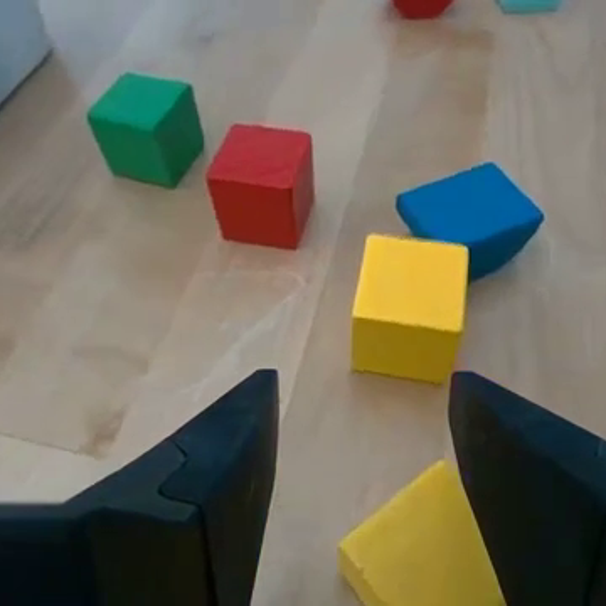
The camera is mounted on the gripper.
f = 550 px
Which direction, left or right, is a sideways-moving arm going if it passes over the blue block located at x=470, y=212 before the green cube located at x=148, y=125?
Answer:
left
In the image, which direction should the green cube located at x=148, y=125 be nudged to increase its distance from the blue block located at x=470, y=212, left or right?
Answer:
left
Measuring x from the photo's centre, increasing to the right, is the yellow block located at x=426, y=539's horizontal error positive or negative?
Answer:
positive
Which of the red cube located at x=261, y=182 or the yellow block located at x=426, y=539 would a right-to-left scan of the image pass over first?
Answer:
the yellow block
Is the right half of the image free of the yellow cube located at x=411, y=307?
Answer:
no
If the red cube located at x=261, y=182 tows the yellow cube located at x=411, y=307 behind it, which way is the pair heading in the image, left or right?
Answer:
left
